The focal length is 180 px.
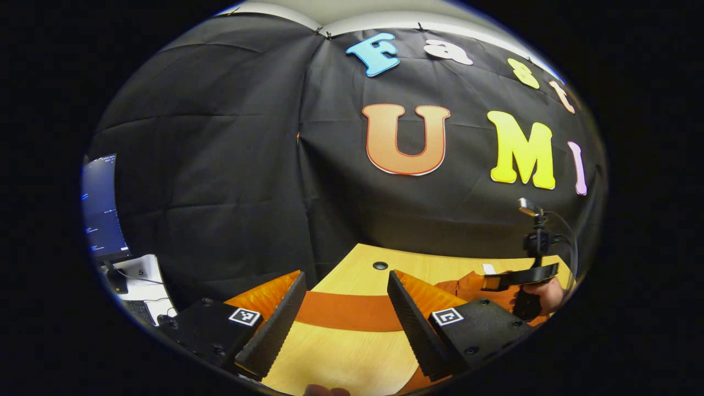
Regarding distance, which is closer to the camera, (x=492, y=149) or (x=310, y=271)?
(x=492, y=149)

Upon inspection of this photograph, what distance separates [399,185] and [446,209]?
0.650ft

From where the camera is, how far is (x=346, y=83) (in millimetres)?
600

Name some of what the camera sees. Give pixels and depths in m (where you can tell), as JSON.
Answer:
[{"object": "sleeve", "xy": [349, 311], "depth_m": 0.336}, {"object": "wooden counter", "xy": [341, 357]}]

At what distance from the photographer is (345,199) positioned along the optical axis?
70.5 cm

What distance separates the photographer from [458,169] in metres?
0.52

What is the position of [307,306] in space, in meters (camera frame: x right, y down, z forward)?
(-0.103, 0.286, 0.347)

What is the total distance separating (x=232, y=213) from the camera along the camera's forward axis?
53.2cm

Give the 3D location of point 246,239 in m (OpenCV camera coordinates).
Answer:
(-0.395, 0.163, 0.570)

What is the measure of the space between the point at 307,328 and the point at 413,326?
0.33m

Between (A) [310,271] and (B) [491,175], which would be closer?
(B) [491,175]

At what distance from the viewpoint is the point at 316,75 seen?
0.61 metres

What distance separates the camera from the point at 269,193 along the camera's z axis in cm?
62.4

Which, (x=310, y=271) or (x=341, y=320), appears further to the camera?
(x=310, y=271)

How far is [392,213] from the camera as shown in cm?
63.9

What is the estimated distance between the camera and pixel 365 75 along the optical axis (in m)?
0.57

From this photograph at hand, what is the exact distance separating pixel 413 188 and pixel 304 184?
43.6 cm

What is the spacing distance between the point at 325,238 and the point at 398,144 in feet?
1.76
